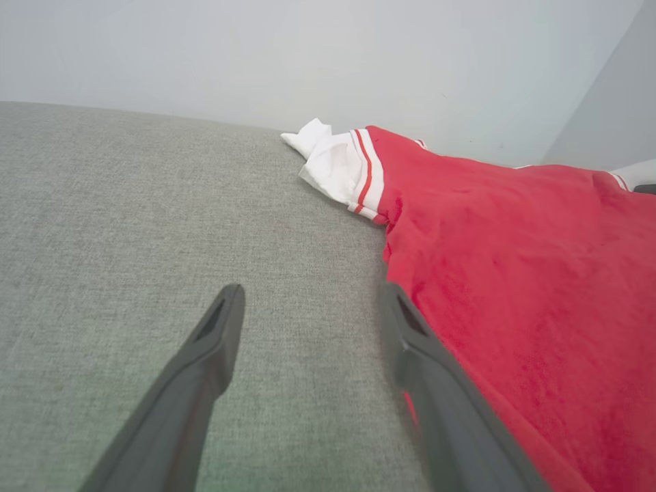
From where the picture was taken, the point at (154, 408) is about 6 cm away.
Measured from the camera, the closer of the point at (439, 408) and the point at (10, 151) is the point at (439, 408).
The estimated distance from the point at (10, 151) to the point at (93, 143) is 6 cm.
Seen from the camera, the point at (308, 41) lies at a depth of 46 cm.
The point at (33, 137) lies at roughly 25 cm from the camera.
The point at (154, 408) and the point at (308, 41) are 50 cm apart.
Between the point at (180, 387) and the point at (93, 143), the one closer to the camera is the point at (180, 387).
